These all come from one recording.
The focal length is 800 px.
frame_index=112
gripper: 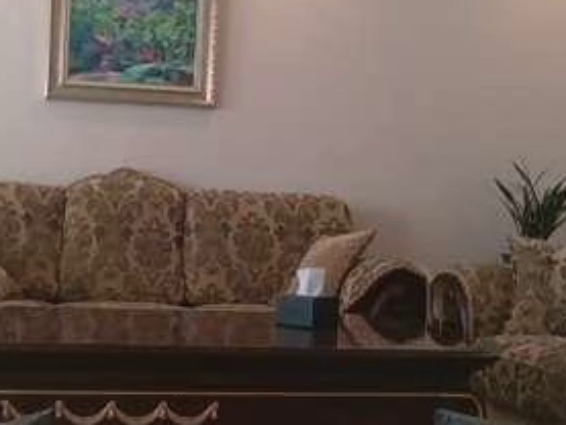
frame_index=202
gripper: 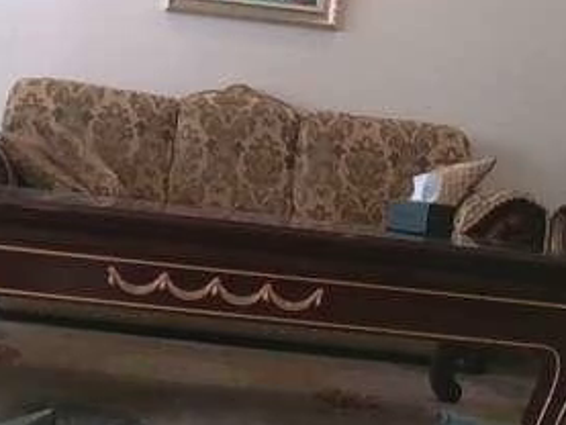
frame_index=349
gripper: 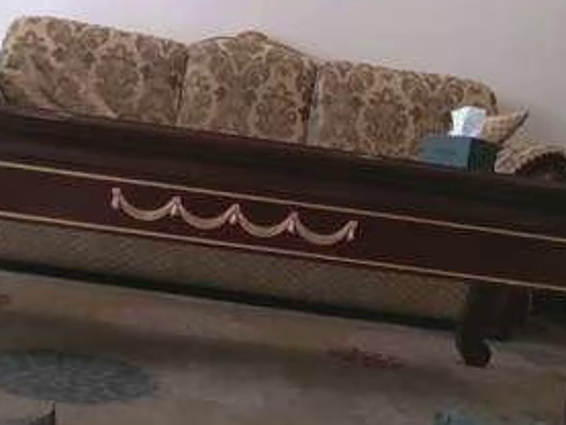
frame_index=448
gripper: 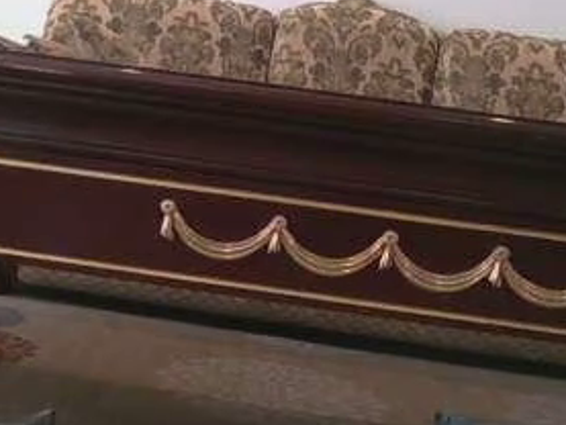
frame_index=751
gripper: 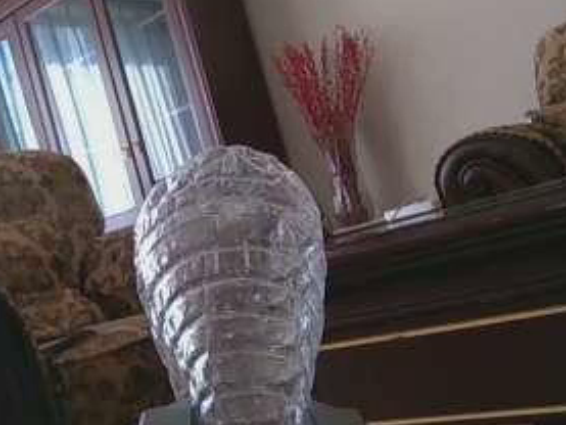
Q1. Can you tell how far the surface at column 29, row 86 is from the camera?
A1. 3.61m

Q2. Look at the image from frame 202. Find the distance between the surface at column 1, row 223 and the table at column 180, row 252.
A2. 0.37m

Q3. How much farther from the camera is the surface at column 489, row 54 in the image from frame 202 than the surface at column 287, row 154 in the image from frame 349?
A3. 2.41m

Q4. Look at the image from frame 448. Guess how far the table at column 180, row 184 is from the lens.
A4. 0.78m

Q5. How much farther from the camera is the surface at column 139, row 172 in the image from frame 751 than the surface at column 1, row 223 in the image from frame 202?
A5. 1.71m

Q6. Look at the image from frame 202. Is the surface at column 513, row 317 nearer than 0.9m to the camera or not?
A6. nope

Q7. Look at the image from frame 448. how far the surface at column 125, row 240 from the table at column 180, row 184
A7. 0.08m

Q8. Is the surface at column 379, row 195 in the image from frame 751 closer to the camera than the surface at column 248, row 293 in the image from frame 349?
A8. nope

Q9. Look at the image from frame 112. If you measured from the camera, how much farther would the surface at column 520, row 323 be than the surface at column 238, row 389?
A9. 0.96m

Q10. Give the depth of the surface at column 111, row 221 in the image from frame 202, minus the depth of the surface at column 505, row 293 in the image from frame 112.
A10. -1.13m

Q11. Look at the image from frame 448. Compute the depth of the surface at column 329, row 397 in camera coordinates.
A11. 1.53m

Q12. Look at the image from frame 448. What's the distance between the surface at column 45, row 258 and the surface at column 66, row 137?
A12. 0.12m

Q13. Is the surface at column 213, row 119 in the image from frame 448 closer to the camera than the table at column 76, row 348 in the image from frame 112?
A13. yep

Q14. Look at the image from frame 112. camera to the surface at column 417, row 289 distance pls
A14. 2.99m

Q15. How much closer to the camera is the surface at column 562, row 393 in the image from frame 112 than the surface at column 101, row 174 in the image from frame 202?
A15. 0.83m

